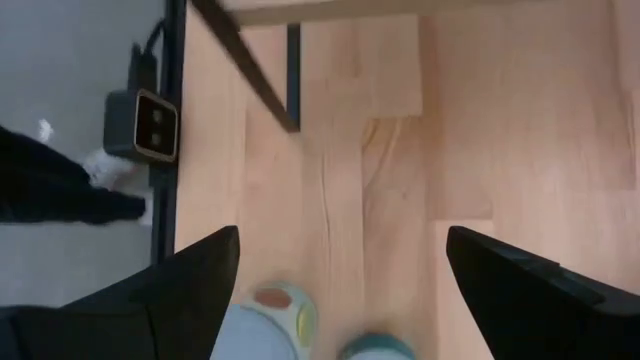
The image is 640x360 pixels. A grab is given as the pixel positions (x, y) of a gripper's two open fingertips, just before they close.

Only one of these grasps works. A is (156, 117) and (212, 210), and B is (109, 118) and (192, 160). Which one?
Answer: B

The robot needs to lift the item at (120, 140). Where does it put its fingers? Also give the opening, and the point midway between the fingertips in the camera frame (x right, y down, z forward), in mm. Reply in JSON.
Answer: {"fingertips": [[142, 192], [179, 79]], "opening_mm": 90, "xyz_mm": [-117, -35, 241]}

